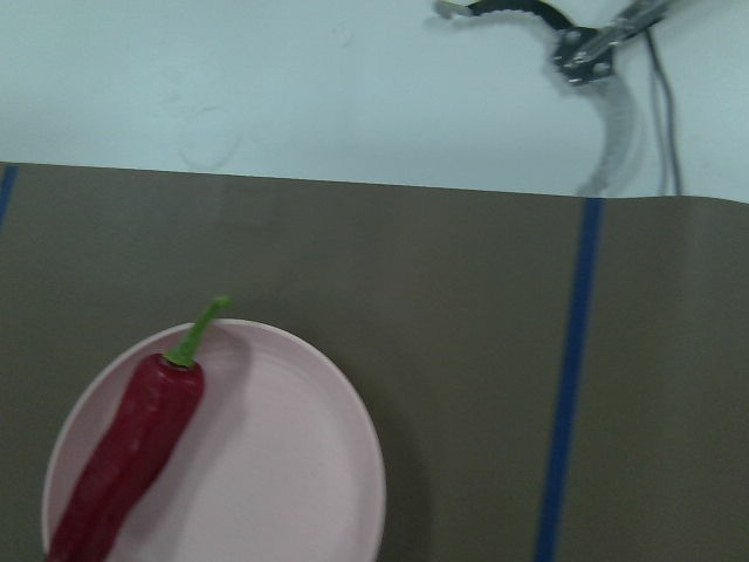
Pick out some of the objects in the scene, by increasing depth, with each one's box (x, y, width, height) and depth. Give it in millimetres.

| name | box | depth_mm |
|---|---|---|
| red chili pepper | [46, 297, 182, 265] | 297 |
| pink plate | [42, 320, 343, 242] | 311 |

